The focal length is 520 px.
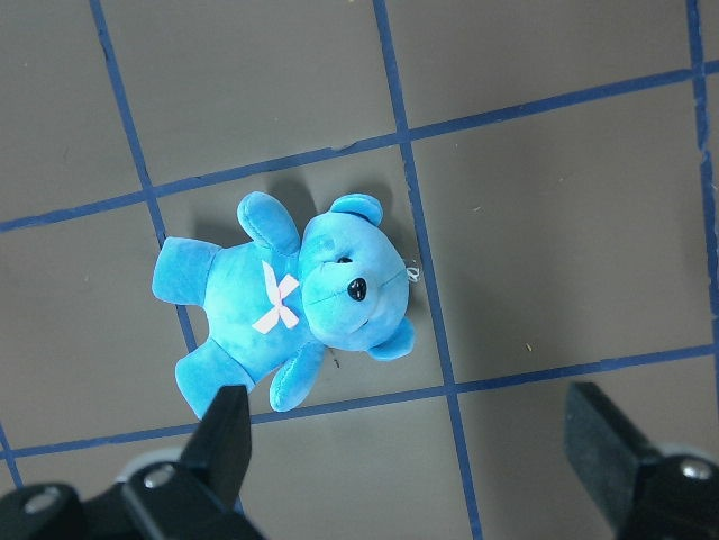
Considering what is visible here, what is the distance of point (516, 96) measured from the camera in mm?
427

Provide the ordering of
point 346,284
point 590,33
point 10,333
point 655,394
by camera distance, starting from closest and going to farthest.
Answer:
point 346,284 < point 590,33 < point 655,394 < point 10,333

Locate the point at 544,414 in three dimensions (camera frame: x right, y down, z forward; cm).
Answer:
(16.2, 13.1, 46.7)

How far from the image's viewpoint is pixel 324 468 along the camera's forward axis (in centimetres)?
49.8

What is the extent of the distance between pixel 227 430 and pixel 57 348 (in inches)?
18.53

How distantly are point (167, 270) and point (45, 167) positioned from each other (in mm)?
171

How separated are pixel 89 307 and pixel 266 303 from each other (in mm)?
200

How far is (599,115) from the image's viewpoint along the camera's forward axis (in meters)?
0.424

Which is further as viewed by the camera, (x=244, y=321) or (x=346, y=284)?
(x=244, y=321)

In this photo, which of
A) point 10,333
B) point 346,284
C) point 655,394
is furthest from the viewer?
point 10,333

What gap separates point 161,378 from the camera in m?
0.499

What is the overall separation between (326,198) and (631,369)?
0.306 meters

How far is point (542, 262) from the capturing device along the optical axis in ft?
1.466

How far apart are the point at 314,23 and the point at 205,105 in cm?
11.7

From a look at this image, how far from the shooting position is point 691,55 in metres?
0.410

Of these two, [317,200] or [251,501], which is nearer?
[317,200]

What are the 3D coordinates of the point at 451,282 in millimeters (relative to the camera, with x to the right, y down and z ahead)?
(76, 12, 457)

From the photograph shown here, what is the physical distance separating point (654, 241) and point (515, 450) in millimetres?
220

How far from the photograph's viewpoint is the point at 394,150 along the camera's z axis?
1.456ft

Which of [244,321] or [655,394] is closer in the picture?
[244,321]

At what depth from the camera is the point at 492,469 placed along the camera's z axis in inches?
18.93

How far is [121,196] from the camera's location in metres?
0.475

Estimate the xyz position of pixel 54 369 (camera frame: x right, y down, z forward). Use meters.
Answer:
(-0.305, 0.099, 0.510)
